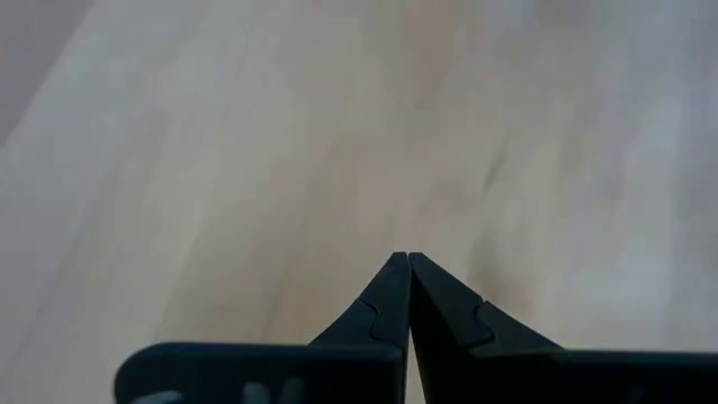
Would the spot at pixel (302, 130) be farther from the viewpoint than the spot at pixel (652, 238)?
No.
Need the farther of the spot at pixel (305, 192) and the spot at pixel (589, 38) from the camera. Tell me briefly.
The more distant is the spot at pixel (589, 38).
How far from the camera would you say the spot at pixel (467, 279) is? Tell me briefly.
I'd estimate 20.3 cm.
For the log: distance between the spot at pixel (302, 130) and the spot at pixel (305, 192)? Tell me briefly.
roughly 3.5 cm
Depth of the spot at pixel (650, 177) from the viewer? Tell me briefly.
Close to 24.8 cm.
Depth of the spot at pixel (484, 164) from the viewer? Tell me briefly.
It's about 22.0 cm away.
